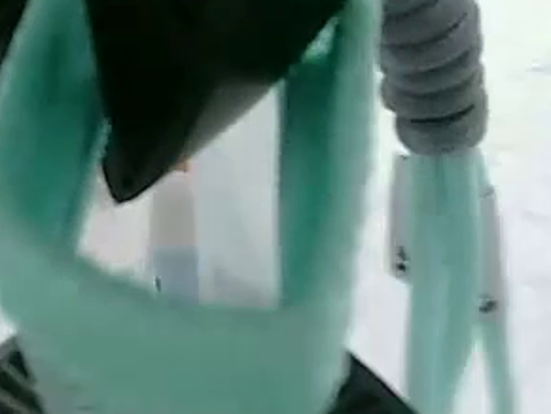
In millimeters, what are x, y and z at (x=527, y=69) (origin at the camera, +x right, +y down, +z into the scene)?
(105, -58, 366)

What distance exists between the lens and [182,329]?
0.07m

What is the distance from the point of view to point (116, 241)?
40.7 cm

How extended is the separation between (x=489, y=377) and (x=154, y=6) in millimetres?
232

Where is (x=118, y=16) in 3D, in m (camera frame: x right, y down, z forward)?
(-0.013, -0.016, 0.069)

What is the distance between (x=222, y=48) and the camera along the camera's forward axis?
0.06 m

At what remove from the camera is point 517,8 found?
0.40 metres

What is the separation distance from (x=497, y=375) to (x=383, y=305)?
50mm

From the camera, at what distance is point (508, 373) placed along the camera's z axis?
27.3 cm

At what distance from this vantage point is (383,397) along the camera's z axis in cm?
10.1

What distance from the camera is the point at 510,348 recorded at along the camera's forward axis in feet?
0.91

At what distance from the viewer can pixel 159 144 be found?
8.1 cm

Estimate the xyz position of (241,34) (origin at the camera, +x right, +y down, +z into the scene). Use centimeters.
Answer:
(-0.3, -1.3, 6.3)

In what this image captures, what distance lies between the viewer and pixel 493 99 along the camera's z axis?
36.3 centimetres
